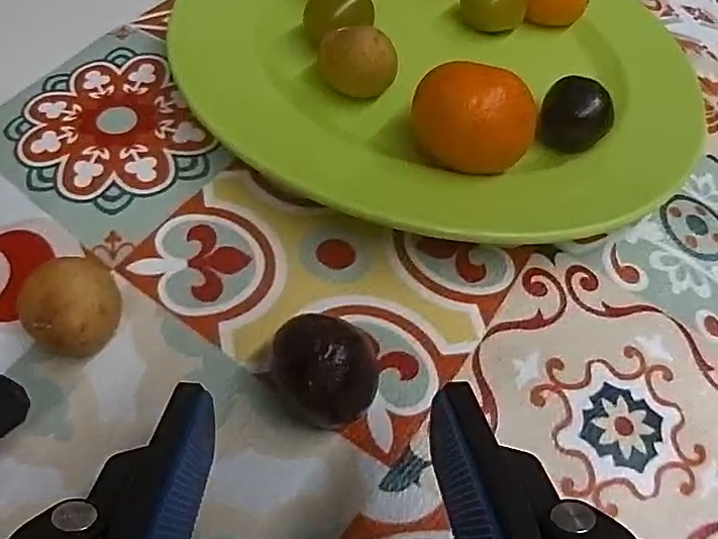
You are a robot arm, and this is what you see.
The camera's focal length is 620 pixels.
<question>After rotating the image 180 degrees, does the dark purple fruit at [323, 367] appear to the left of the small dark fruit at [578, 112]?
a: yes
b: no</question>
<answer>b: no</answer>
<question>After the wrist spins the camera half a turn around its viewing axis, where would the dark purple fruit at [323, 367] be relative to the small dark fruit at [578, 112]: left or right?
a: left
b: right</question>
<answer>b: right</answer>
